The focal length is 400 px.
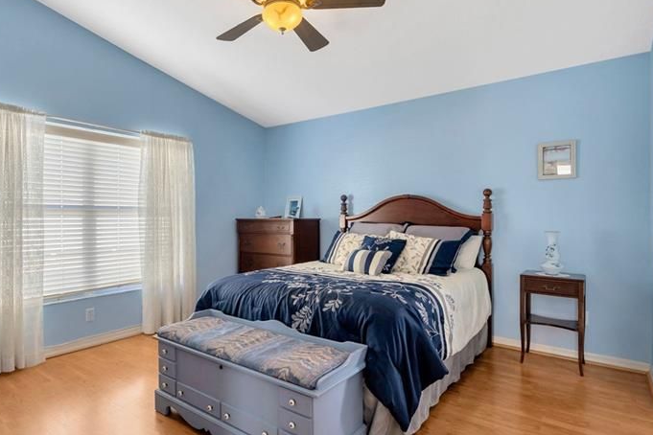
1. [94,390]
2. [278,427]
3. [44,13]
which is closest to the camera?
[278,427]

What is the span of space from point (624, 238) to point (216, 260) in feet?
12.9

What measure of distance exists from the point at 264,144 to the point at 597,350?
165 inches

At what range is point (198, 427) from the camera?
2159 millimetres

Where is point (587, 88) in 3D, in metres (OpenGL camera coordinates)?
(2.05, 1.02, -3.40)

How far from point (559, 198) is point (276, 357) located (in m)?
2.79

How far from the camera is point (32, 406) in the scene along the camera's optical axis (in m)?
2.38

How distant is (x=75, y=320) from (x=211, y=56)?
2743 mm

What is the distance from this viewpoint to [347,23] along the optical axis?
304 centimetres

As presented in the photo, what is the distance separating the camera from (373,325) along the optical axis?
7.00ft

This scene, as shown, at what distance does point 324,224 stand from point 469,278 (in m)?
1.97

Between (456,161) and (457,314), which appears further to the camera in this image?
(456,161)

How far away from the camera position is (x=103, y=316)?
364 centimetres

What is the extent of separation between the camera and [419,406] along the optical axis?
2.27m

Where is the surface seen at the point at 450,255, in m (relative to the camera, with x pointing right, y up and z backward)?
(1.00, -0.32, -3.41)

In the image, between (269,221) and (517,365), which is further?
(269,221)

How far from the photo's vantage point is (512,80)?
3708 mm

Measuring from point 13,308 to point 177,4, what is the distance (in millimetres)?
2681

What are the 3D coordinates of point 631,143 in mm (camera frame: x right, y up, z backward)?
(2261, 550, -3228)

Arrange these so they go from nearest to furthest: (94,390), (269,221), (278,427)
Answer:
(278,427)
(94,390)
(269,221)

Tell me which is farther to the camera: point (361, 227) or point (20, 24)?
point (361, 227)

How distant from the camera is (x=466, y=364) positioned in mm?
3174

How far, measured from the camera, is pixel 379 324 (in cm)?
213
